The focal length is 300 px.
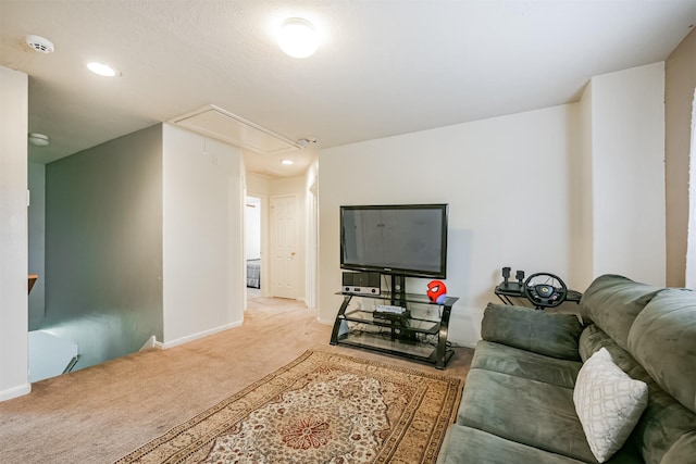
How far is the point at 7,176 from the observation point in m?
2.21

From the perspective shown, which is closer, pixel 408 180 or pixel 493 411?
pixel 493 411

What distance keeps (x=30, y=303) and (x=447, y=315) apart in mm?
6453

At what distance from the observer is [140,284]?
11.4 feet

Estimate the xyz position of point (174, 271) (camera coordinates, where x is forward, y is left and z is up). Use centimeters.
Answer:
(336, 191, -43)

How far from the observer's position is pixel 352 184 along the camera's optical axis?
156 inches

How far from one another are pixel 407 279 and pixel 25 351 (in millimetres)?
3387

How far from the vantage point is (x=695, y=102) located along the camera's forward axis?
1802 mm

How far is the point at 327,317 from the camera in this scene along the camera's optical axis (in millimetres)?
4152

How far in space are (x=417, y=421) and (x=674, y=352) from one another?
141 cm

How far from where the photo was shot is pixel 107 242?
3.91m

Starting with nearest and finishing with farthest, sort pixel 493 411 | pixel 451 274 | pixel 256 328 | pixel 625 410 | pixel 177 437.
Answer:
pixel 625 410 < pixel 493 411 < pixel 177 437 < pixel 451 274 < pixel 256 328

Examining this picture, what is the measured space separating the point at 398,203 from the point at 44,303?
5947 mm

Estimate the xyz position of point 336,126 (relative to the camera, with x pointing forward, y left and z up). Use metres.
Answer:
(3.36, 0.13, 1.16)

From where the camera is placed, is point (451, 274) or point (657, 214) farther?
point (451, 274)

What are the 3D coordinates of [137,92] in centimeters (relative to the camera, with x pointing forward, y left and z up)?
(258, 178, 118)

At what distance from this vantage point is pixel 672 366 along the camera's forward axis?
1009mm

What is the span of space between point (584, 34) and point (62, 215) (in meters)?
6.44

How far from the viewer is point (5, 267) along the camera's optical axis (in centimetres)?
220

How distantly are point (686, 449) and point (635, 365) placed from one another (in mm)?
526

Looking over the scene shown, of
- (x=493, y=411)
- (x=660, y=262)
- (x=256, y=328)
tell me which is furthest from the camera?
(x=256, y=328)

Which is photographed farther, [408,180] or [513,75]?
[408,180]

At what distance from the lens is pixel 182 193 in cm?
346
